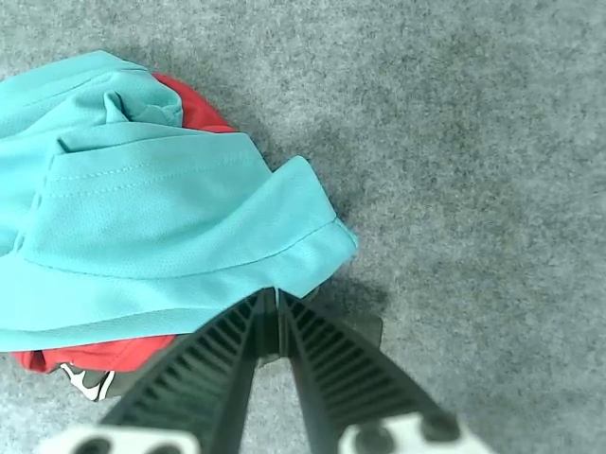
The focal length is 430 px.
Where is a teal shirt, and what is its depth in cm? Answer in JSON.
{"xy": [144, 222], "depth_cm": 17.6}
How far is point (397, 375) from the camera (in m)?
0.091
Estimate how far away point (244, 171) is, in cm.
22.2
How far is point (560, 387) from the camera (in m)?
0.260
